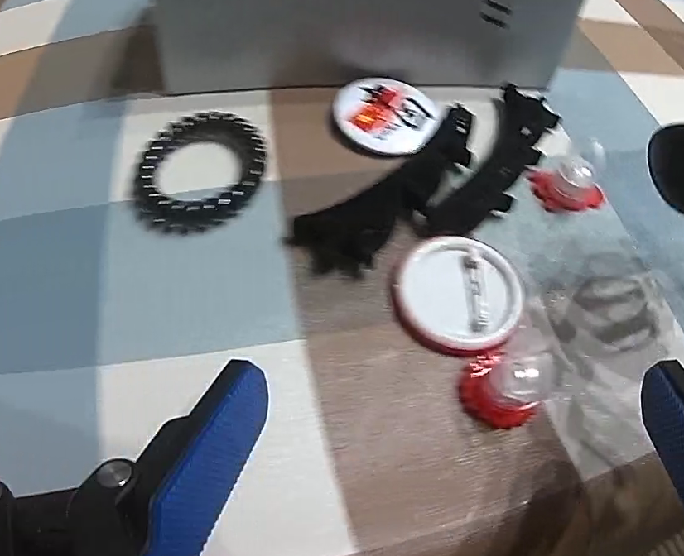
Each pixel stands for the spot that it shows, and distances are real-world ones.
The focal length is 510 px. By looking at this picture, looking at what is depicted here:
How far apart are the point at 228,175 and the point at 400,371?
0.093 meters

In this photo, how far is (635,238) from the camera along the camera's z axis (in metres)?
0.174

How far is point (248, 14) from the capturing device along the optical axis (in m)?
0.175

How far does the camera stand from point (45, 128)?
0.193 metres

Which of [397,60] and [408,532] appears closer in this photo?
[408,532]

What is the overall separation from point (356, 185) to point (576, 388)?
102 millimetres

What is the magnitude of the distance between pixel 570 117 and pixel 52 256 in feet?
0.739

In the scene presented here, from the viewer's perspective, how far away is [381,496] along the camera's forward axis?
0.408ft

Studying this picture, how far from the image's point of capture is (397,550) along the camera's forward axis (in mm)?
116

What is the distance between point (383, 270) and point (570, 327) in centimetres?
6.3

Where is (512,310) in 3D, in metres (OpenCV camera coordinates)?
(0.052, 0.011, 0.151)

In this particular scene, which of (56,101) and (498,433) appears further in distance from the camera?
(56,101)

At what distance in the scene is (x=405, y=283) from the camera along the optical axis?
15.5 centimetres

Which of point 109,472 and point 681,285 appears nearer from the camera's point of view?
point 109,472

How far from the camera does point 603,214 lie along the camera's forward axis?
0.179 metres

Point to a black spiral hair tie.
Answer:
(203, 172)

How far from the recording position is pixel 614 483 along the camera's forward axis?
0.123 metres

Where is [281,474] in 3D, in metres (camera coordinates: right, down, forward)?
(-0.018, 0.051, 0.127)
